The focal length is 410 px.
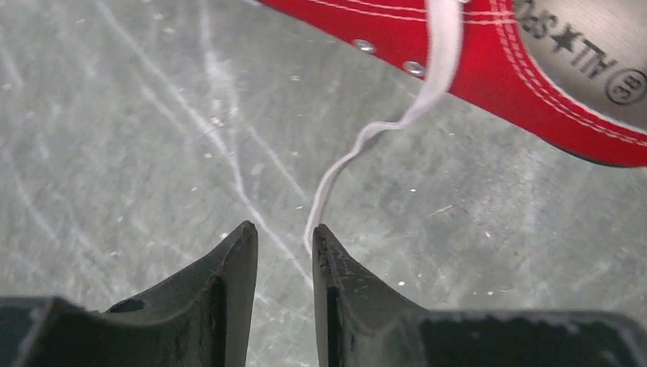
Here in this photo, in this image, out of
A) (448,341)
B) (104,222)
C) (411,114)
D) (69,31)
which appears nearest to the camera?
(448,341)

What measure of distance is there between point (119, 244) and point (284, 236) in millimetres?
113

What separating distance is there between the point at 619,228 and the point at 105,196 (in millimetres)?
276

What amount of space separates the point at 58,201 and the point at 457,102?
24.7 cm

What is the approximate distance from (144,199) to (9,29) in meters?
0.12

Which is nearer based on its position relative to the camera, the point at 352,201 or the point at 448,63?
the point at 448,63

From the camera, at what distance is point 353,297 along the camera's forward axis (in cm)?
8.2

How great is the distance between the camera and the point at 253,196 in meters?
0.23

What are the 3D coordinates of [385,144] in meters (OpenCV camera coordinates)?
(0.030, -0.019, 0.203)

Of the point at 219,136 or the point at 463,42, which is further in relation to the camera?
the point at 219,136

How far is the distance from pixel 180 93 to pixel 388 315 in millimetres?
183

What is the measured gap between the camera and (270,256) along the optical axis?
236 mm

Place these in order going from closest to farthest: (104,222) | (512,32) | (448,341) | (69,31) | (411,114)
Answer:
(448,341) < (512,32) < (411,114) < (69,31) < (104,222)

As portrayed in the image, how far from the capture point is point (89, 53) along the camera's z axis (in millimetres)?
221

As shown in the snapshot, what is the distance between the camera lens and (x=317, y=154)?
211mm

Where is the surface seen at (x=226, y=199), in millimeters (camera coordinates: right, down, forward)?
(-55, 9, 230)

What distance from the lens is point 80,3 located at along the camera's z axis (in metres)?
0.21

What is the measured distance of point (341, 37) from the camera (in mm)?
154

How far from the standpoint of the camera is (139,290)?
0.27 metres

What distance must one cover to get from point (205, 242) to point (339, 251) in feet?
0.49

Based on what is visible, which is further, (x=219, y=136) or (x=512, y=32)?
(x=219, y=136)

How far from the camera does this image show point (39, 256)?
276mm

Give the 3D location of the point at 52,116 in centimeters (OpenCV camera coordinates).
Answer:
(-16.4, -4.1, 23.8)
